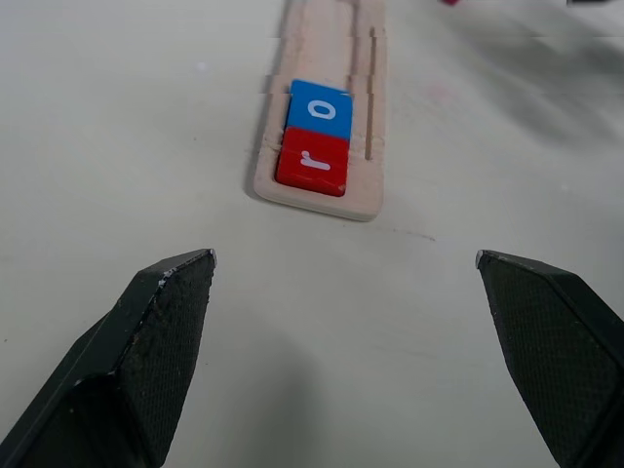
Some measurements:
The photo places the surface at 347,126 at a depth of 18.6 cm.
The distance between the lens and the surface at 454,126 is 20.8 cm.
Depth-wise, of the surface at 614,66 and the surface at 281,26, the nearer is the surface at 281,26.
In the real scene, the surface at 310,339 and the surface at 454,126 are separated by 14.3 cm, point to point.
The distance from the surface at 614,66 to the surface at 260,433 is 34.2 cm.
